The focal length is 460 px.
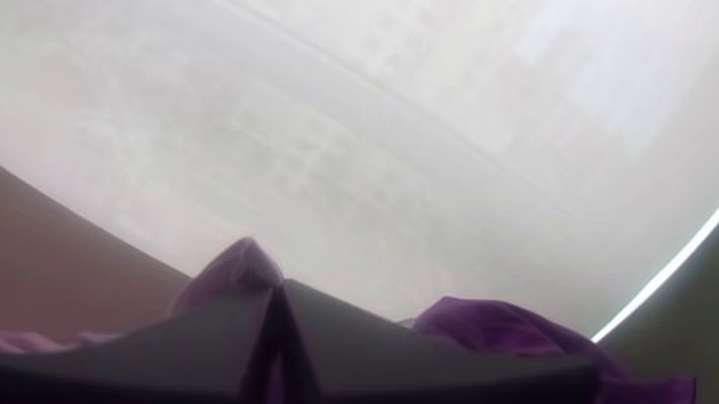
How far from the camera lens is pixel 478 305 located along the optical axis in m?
0.30

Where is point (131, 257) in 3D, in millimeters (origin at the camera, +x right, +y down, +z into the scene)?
(-211, 55, 387)

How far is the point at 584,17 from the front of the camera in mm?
439

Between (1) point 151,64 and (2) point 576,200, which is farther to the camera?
(2) point 576,200

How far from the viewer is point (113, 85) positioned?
1.523 ft

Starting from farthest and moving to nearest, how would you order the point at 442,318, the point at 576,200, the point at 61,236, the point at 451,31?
the point at 576,200 > the point at 451,31 > the point at 61,236 > the point at 442,318

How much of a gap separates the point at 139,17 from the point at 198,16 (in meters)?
0.07

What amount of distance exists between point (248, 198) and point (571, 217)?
1.406ft

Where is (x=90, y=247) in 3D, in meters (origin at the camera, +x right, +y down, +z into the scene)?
(-0.243, 0.045, 0.364)

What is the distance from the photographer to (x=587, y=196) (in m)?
0.56

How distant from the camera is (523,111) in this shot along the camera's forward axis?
50.2 cm

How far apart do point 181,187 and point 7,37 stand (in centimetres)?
30.7

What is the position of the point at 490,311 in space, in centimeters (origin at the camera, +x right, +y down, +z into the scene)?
(9.1, 7.5, 29.8)

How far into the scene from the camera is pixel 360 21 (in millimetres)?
447

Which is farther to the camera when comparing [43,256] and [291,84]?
[291,84]

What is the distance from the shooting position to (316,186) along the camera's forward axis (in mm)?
544

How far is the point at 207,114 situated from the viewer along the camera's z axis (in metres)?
0.49

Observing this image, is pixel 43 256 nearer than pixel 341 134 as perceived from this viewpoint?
Yes

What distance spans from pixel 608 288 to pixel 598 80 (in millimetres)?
342

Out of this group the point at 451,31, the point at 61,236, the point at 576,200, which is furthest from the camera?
the point at 576,200

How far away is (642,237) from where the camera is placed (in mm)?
597

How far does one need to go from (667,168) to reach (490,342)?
470 mm

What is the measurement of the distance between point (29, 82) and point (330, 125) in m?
0.39
